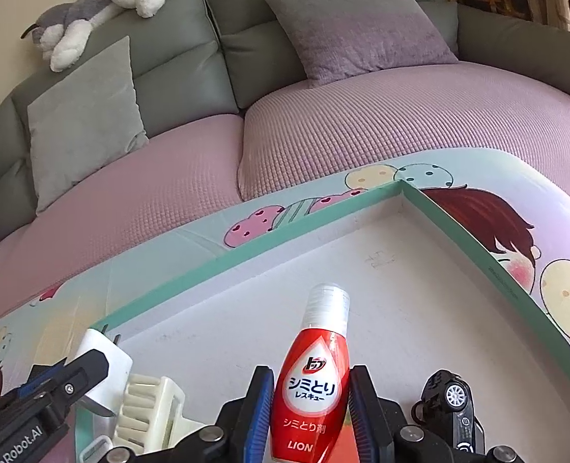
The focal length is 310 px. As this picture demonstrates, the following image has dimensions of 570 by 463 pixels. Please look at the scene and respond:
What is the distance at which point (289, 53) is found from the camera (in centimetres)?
74.5

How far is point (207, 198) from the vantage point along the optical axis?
43.2cm

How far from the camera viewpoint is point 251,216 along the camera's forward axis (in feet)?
1.04

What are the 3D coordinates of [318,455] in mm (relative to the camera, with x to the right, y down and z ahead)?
(11, 76, 87)

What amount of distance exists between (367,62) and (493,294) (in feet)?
2.17

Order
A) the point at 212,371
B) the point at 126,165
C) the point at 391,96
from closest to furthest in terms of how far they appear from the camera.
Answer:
the point at 212,371 < the point at 391,96 < the point at 126,165

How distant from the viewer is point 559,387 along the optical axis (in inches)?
4.09

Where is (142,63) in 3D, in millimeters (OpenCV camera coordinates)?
(-429, -529, 786)

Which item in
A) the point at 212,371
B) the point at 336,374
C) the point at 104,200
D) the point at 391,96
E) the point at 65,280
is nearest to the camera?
the point at 336,374

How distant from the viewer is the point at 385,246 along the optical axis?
223 millimetres

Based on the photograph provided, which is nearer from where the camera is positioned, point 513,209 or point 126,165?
point 513,209

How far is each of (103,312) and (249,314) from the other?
173 millimetres

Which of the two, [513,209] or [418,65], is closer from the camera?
[513,209]

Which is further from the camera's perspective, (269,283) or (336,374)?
(269,283)

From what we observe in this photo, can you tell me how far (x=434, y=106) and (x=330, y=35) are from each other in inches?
13.92

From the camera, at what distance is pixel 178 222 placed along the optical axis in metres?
0.41

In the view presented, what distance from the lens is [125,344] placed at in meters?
0.23

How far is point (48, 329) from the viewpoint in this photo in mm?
288

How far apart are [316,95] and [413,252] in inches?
18.74

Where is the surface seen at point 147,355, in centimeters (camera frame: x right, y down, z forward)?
(-10.9, 9.1, 21.4)

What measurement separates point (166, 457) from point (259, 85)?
0.88 metres

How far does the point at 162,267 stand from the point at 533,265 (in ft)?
1.06

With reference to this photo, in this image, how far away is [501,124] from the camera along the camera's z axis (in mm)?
379
